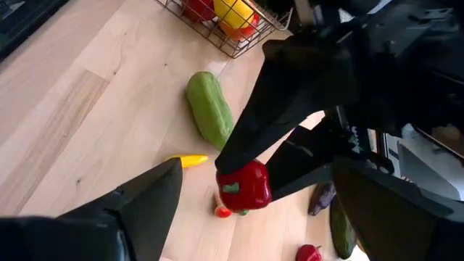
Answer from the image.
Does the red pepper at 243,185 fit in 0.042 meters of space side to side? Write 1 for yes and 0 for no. 1
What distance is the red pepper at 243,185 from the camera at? 4.8 inches from the camera.
